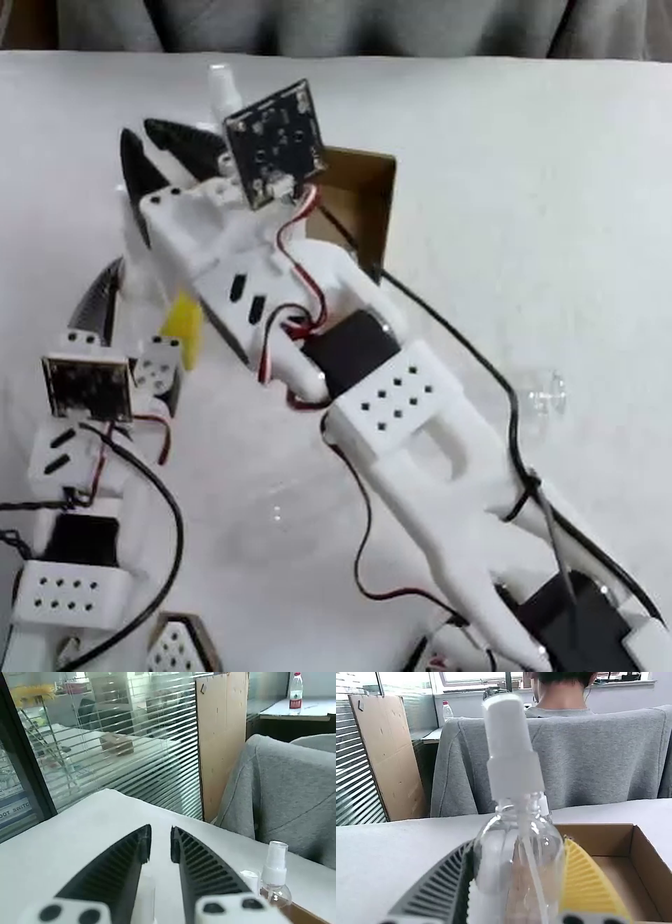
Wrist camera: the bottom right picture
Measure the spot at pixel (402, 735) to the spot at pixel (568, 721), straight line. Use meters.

About 1.074 m.

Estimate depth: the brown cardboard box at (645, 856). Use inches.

Estimated at 11.8 in.

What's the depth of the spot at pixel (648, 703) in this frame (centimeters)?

It's 222.3 cm away.

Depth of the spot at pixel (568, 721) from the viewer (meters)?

It's 0.465 m away.

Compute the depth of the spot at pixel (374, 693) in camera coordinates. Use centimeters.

Roughly 107.8 cm from the viewpoint.

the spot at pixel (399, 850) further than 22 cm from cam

yep

